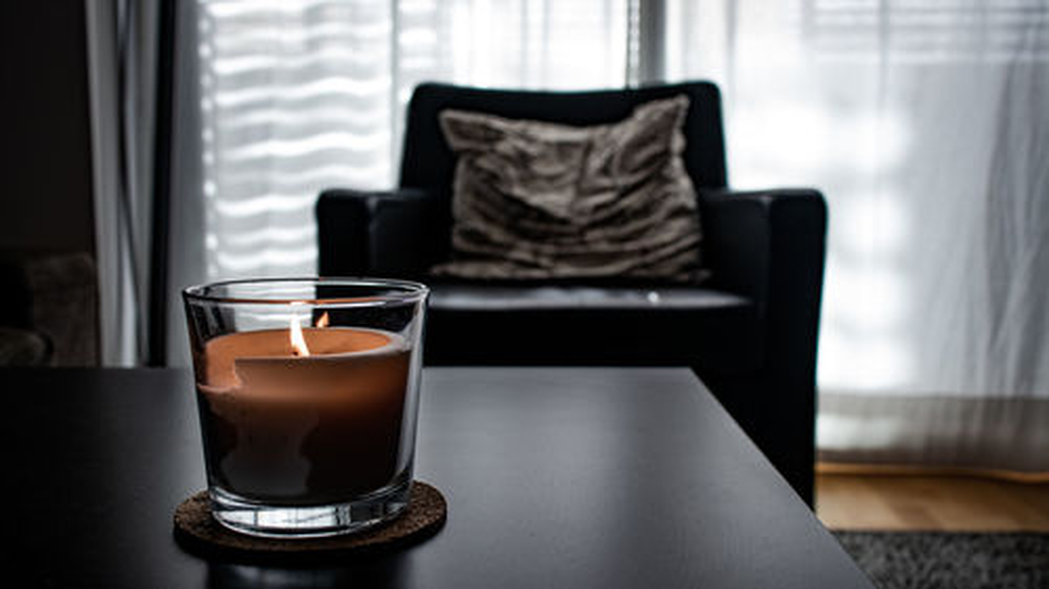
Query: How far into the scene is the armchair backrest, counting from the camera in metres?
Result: I'd estimate 2.6m.
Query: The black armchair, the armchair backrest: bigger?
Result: the black armchair
